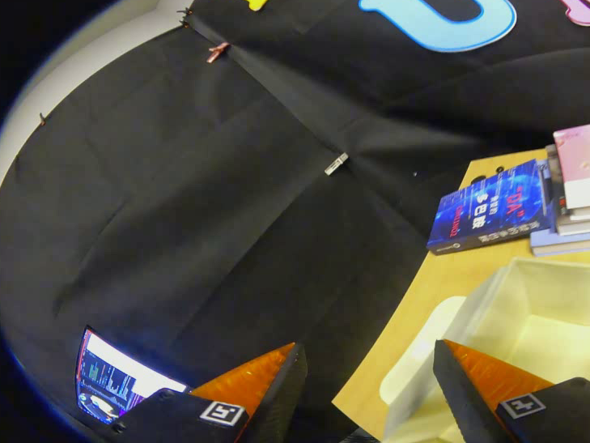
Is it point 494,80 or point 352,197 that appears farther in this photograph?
point 352,197

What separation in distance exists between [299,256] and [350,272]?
197 mm

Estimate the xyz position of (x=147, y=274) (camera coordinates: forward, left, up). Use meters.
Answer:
(0.690, 0.451, -0.163)

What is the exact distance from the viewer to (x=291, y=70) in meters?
0.800

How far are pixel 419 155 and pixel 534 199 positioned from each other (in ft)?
1.791

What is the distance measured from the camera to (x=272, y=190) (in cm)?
85.6

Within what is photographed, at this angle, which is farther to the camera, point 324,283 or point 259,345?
point 324,283

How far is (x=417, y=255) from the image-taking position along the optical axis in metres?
0.995

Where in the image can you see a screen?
(117, 378)

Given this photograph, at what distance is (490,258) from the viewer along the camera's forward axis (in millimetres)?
387

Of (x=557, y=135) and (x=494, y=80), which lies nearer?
(x=557, y=135)

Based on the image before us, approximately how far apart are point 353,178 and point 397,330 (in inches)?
26.23

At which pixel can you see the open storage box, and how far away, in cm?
(578, 319), 15.2 cm

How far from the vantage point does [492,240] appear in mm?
379

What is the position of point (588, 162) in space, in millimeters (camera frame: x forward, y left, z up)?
(207, -435, 126)

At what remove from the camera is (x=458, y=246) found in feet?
1.487

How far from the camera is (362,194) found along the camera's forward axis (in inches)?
37.79

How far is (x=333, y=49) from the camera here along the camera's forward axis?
2.063 ft

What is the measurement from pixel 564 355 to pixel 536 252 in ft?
0.690
